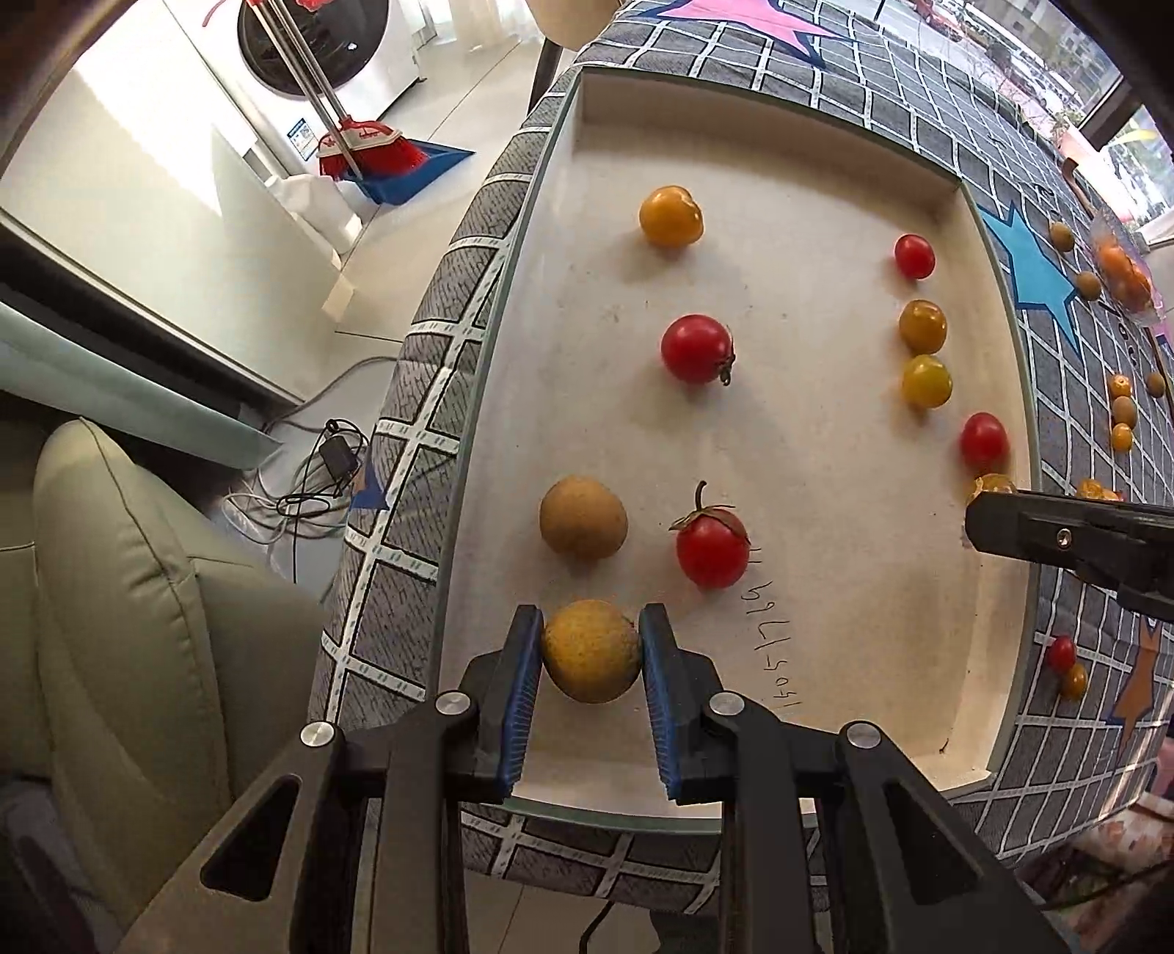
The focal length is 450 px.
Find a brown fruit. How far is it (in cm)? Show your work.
Pixel: (580, 514)
Edges: (540, 506), (626, 529)
Span in pixels = √((626 - 540)² + (529 - 506)²) = 89 px
Actual span ≈ 2.6 cm
Distance = focal length · actual span / span in pixels = 450 · 2.6 / 89 = 13.1 cm
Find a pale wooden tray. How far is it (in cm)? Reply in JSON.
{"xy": [907, 630], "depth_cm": 13.8}
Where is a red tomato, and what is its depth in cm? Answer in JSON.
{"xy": [695, 346], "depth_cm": 13.2}
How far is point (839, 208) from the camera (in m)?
0.163
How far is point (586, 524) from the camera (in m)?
0.125
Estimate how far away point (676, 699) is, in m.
0.081
